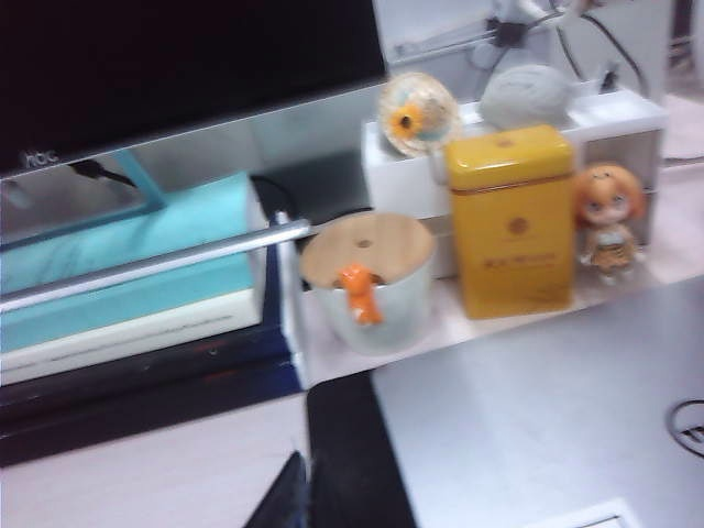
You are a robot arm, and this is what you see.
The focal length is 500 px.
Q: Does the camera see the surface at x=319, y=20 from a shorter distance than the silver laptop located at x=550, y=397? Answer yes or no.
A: No
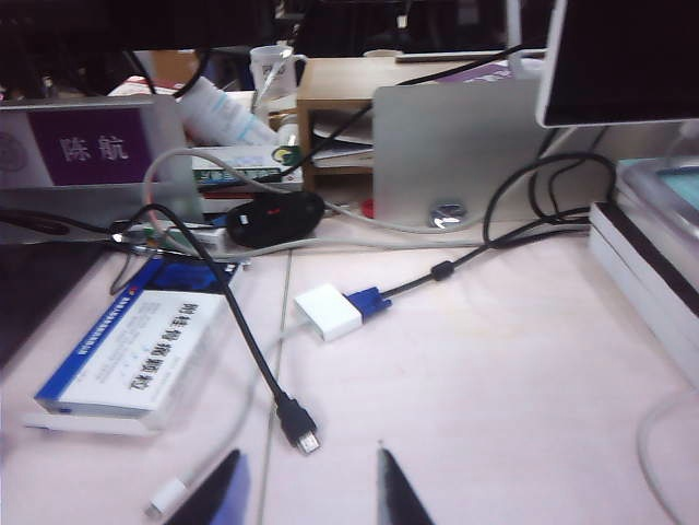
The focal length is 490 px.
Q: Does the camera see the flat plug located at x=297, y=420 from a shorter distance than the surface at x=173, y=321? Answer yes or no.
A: Yes
